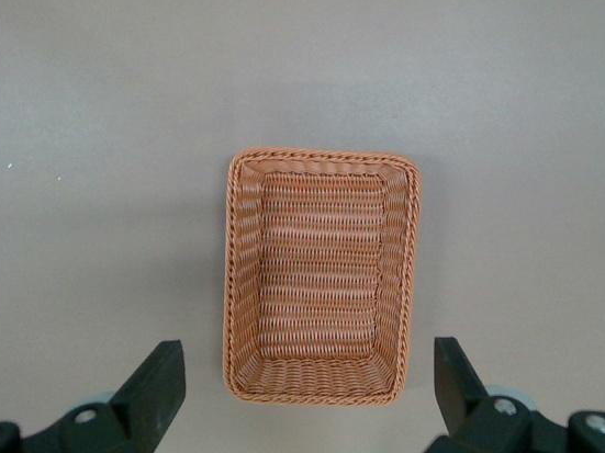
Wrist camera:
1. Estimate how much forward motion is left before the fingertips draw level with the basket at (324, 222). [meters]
Around 0.423 meters forward.
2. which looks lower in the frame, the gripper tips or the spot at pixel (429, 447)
The spot at pixel (429, 447) is lower in the frame.
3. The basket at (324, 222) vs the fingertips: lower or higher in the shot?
In the shot, the basket at (324, 222) appears higher than the fingertips.
